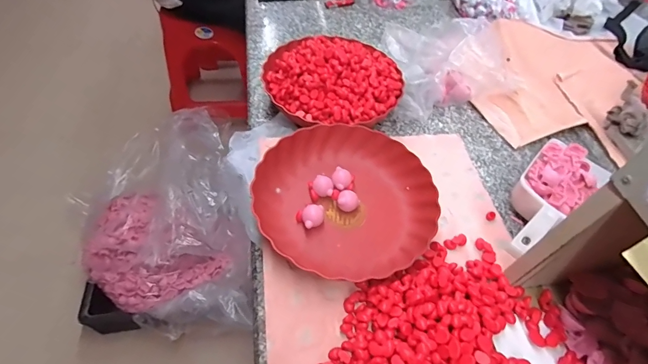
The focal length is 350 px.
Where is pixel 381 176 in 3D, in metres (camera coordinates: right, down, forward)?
(0.089, -0.007, 0.535)

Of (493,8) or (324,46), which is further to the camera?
(493,8)

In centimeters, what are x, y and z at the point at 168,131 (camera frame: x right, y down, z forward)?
(-49.3, -16.1, 114.8)

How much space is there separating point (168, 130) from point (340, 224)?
0.87 meters

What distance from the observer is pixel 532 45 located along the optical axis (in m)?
0.77

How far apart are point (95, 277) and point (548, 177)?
43.83 inches

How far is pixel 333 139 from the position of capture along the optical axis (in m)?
0.54

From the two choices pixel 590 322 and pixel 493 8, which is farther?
pixel 493 8

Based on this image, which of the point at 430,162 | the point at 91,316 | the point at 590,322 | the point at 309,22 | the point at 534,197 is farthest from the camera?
the point at 91,316

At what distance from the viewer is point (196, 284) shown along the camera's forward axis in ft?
3.33

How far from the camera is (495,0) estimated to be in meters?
0.83

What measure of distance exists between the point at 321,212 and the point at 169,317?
0.70 metres

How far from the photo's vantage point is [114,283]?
0.96m

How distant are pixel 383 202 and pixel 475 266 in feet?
0.52

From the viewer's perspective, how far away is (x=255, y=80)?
655 millimetres

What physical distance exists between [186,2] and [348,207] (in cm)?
102.7

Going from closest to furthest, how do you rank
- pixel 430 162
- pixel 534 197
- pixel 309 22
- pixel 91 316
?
pixel 534 197 → pixel 430 162 → pixel 309 22 → pixel 91 316

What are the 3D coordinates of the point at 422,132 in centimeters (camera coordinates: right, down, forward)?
(17.4, -8.7, 60.8)

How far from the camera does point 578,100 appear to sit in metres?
0.69

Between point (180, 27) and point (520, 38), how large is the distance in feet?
3.50

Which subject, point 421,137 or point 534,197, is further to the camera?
point 421,137

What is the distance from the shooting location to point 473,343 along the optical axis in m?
0.35

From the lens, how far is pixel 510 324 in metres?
0.39
